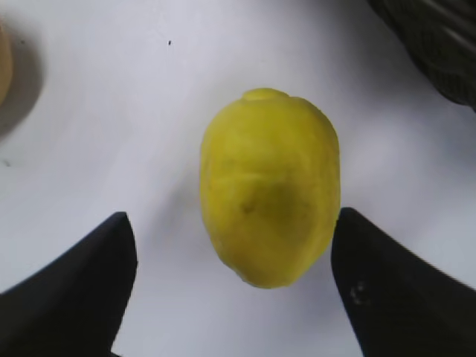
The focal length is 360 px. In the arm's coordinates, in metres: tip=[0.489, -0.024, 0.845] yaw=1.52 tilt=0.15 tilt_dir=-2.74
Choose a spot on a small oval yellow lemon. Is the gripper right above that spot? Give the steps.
Small oval yellow lemon: pixel (269, 186)
Where the gripper would land: (237, 224)
Error right in the picture: about 0.011 m
Error up in the picture: about 0.015 m
Picture right, in the arm's axes = (cos(yaw), sin(yaw)) = (cos(1.52), sin(1.52)) = (0.051, 0.999)
Picture up, in the arm's axes = (-sin(yaw), cos(yaw)) = (-0.999, 0.051)
Move = error right * picture right + error up * picture up = 0.011 * (0.051, 0.999) + 0.015 * (-0.999, 0.051) = (-0.014, 0.012) m
Target = tip + move = (0.489, -0.024) + (-0.014, 0.012) = (0.475, -0.012) m
Distance to move = sqrt((-0.014)^2 + 0.012^2) = 0.018 m
Lined up (within 0.02 m)? 0.018 < 0.02, so yes
